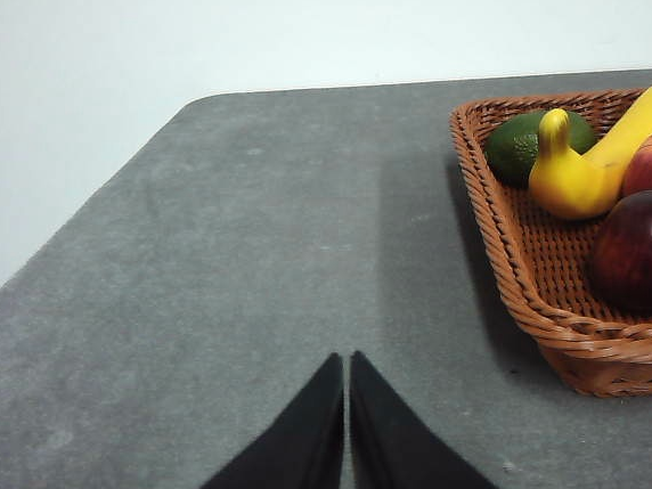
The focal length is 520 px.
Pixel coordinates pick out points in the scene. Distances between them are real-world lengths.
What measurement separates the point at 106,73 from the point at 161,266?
0.470m

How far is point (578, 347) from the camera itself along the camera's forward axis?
7.90 inches

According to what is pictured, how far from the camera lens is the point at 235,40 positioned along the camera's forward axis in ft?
2.271

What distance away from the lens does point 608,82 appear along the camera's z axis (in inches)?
24.77

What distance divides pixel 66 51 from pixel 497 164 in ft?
2.024

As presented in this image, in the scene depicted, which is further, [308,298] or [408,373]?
[308,298]

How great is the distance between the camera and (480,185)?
1.018ft

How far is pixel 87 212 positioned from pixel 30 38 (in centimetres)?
40.0

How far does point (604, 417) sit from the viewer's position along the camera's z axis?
0.777ft

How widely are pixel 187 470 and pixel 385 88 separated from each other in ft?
1.895

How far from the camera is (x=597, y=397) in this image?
24.6cm

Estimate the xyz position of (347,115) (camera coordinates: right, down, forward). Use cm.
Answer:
(2.6, -15.6, 62.3)

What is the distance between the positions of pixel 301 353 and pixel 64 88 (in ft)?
2.102

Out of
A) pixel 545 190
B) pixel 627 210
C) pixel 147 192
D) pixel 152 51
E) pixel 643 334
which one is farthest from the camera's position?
pixel 152 51

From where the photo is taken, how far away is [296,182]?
474mm

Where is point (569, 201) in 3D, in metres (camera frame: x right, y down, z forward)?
(0.151, -0.027, 0.316)

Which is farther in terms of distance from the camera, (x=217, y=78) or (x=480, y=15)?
(x=217, y=78)

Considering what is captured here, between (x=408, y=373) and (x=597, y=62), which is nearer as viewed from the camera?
(x=408, y=373)

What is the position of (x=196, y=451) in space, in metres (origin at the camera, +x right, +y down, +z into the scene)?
(-0.060, 0.097, 0.245)

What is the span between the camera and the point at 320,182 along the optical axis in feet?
1.539

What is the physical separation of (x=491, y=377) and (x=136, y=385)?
0.188 metres

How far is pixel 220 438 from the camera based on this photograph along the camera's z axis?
25.0 centimetres

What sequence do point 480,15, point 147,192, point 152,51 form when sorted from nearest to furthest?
point 147,192
point 480,15
point 152,51
